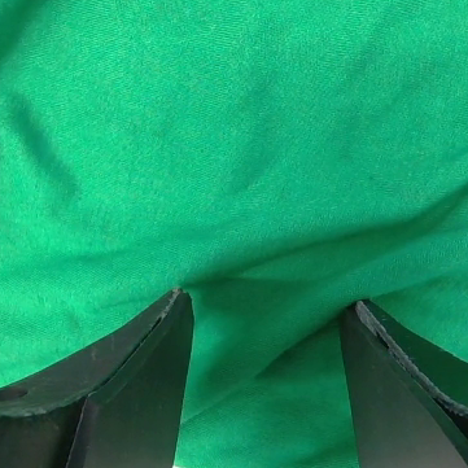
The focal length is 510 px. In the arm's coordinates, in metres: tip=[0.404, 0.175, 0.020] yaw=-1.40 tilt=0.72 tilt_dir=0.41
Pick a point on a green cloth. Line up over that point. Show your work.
Green cloth: pixel (288, 121)
Going straight down, the gripper lands at: (264, 300)
Gap right in the picture ≈ 0.007 m
Gap up in the picture ≈ 0.051 m
Picture right, in the arm's axes = (cos(yaw), sin(yaw)) = (cos(-1.40), sin(-1.40)) = (0.170, -0.985)
Picture up, in the arm's axes = (-sin(yaw), cos(yaw)) = (0.985, 0.170)
Move = gap right × picture right + gap up × picture up = 0.007 × (0.170, -0.985) + 0.051 × (0.985, 0.170) = (0.051, 0.002) m
Target = tip + move = (0.404, 0.175) + (0.051, 0.002) = (0.455, 0.177) m
Distance to move = √(0.051² + 0.002²) = 0.051 m
Already lined up (within 0.02 m)? 0.051 ≥ 0.02, so no
